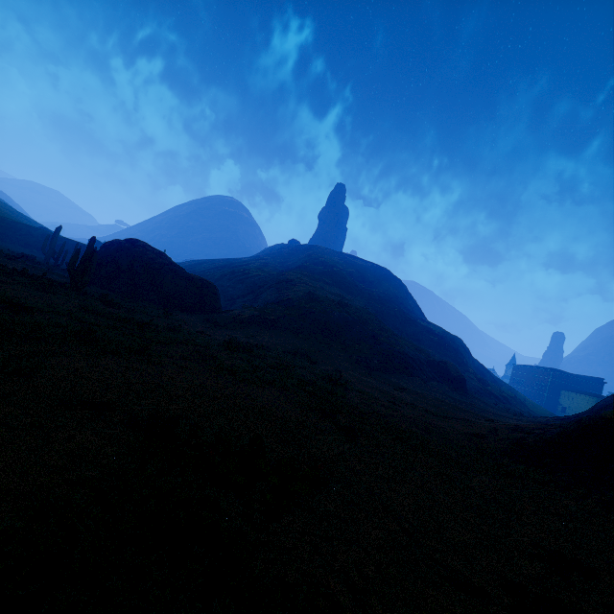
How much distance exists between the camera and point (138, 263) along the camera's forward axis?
81.3ft

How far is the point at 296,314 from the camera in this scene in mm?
30094

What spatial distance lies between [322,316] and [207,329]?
14.7 m

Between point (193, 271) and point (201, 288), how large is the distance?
42605mm

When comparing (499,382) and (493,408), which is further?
(499,382)

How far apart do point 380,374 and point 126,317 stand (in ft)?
66.7

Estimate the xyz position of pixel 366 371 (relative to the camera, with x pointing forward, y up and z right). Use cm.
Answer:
(2353, -496, 452)

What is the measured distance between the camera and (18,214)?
70.5 metres

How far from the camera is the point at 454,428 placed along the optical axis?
36.3 ft

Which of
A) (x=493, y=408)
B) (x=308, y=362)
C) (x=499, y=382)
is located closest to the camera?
(x=308, y=362)

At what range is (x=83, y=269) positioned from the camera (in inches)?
613

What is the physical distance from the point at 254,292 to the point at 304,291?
889cm

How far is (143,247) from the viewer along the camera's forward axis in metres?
26.4

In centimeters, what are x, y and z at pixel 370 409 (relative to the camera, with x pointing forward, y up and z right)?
(1033, -344, 215)

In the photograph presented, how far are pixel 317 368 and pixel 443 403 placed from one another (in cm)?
1045

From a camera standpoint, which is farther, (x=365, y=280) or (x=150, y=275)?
(x=365, y=280)

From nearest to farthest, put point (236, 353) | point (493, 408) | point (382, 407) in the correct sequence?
point (382, 407) → point (236, 353) → point (493, 408)

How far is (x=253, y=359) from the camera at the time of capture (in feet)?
41.5

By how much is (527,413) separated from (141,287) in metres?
53.3

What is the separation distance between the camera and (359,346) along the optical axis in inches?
1151

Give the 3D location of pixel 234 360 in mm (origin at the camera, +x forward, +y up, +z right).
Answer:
(10938, -1897, -2581)

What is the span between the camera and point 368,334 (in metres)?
33.4

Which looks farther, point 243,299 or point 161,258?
point 243,299
